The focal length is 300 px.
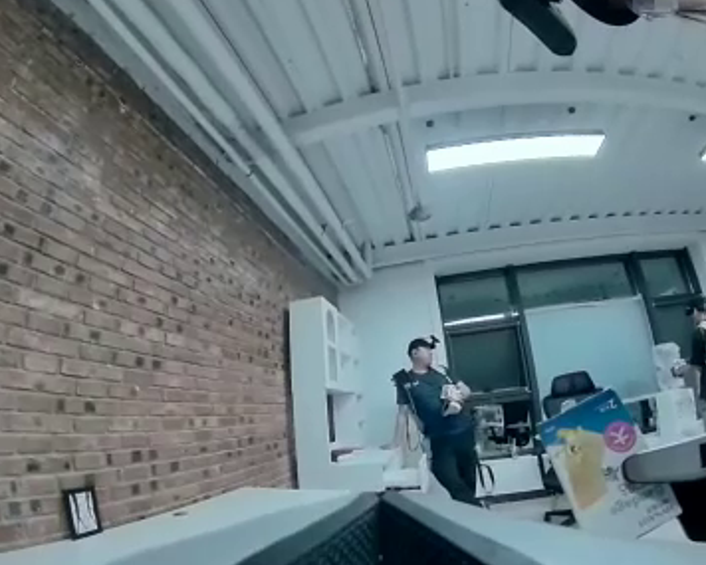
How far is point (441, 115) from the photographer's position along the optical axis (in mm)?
1971

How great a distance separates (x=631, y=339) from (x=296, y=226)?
385.0 cm

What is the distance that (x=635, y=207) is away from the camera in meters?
2.676

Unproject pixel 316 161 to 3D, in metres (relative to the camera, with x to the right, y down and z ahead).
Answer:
(-0.289, -0.952, 2.346)

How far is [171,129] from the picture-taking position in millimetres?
1424

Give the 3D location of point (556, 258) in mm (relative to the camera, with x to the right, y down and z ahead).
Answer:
(2470, -384, 3257)

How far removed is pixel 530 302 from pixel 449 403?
2.011 metres

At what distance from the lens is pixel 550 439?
220 mm

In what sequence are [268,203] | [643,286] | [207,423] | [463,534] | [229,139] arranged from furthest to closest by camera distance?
[643,286], [268,203], [229,139], [207,423], [463,534]

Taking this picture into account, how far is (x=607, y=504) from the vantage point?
0.528 feet

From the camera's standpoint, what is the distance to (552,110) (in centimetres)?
182.0

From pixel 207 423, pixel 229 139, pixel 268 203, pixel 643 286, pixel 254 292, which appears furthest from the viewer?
pixel 643 286

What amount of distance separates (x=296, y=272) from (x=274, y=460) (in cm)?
154.5

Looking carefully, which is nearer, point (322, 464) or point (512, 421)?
point (322, 464)

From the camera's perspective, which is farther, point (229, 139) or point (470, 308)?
point (470, 308)

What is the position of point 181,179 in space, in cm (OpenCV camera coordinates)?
(-87.3, -55.3, 145.3)

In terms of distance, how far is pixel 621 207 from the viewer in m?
2.719

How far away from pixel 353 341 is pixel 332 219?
116.2cm

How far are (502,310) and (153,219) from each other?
131.79 inches

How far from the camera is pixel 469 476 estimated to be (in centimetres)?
180.9

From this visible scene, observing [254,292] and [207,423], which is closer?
[207,423]

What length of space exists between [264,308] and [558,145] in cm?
218.4

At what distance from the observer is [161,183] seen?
131.6 centimetres
